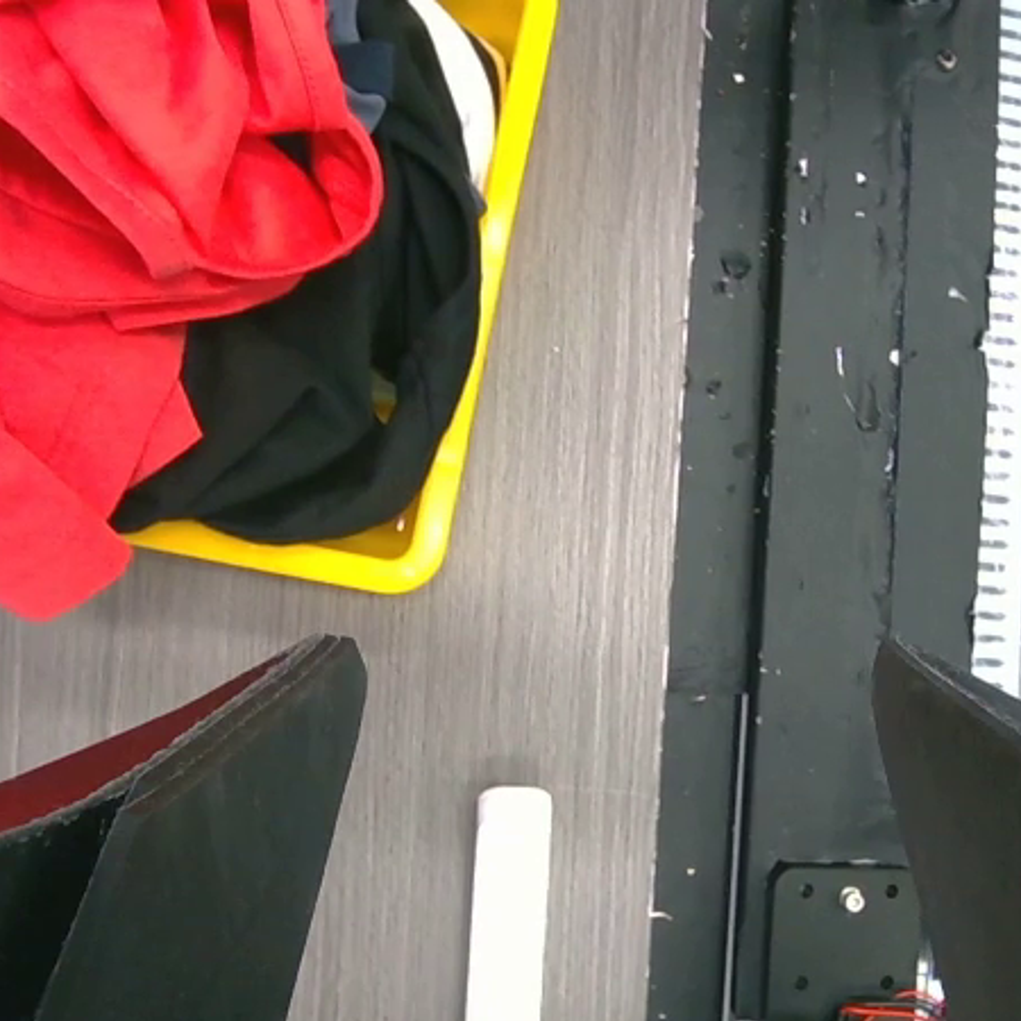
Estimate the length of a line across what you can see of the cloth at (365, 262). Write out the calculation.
True size: about 18.1 cm
Edges: (254, 539), (441, 74)
Size in pixels = sqrt((441 - 254)^2 + (539 - 74)^2) = 501 px
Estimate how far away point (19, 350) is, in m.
0.235
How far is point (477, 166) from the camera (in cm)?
32.9
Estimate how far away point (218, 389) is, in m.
0.268
